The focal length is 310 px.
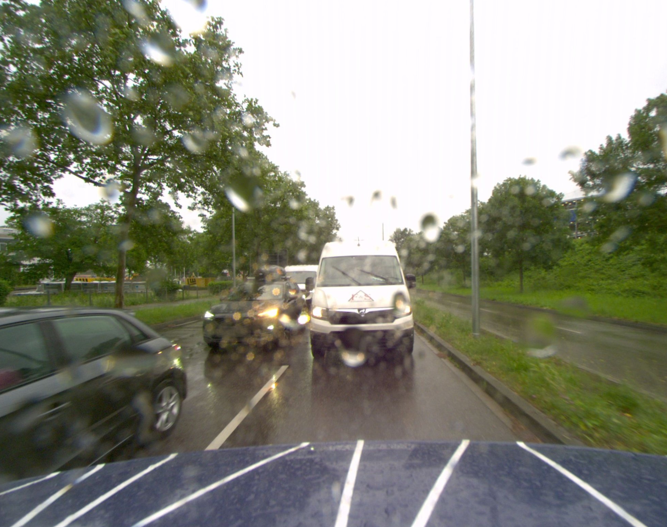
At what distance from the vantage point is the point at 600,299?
16803mm

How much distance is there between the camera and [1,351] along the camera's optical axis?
211cm

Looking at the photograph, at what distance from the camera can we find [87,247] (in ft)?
91.0

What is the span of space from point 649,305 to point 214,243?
2831cm

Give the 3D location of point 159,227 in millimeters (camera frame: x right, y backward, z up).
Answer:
(-7842, -15262, 1588)

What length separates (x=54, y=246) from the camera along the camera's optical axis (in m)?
26.7

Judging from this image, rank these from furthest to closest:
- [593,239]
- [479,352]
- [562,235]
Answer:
[562,235], [593,239], [479,352]

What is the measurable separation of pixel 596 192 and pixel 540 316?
6.98 metres

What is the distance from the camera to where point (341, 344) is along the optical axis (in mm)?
5225

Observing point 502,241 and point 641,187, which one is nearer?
point 641,187

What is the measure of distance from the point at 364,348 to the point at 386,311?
0.78 metres

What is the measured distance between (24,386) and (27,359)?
0.19m

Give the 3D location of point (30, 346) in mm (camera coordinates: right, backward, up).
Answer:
(-2094, -2349, -591)

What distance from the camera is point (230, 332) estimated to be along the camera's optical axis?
265 inches

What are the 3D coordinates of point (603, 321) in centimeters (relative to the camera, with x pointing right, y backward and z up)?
(1085, -1137, -232)

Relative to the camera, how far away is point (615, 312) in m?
11.7

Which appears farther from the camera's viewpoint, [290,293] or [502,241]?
[502,241]

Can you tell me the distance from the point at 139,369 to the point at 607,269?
1255 inches

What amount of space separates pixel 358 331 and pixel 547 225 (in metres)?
26.7

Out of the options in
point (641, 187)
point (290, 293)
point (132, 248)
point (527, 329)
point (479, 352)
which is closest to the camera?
point (479, 352)

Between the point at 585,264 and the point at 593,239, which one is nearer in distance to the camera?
the point at 593,239

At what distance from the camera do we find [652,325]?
31.7 ft

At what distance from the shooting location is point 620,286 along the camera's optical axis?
60.8ft
